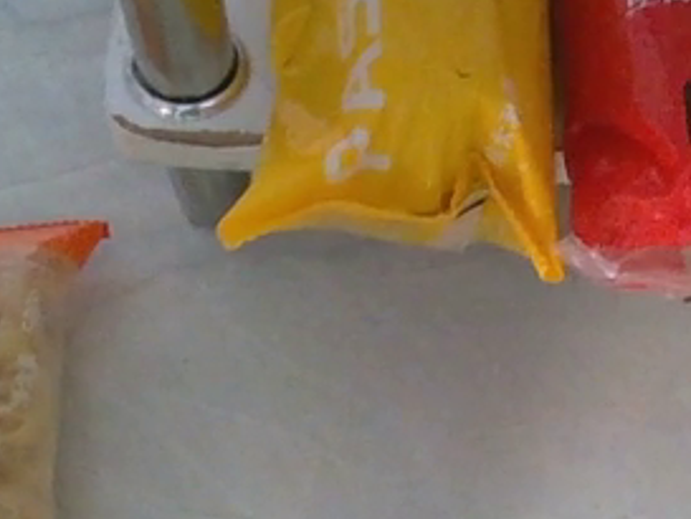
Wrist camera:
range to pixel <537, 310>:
12.0 inches.
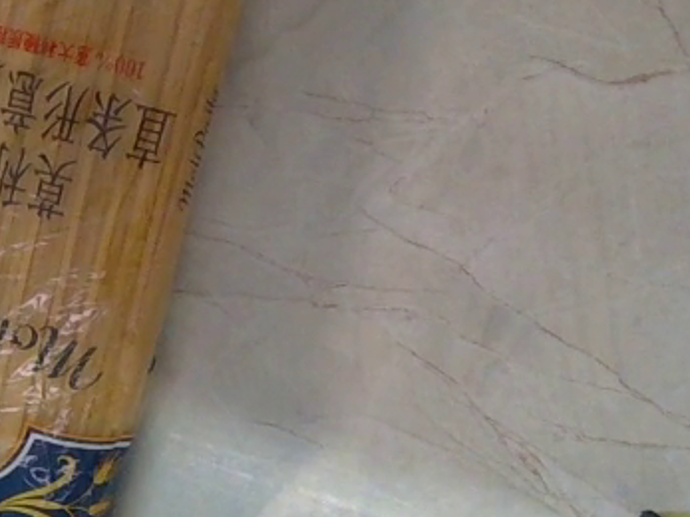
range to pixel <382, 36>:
7.4 inches.
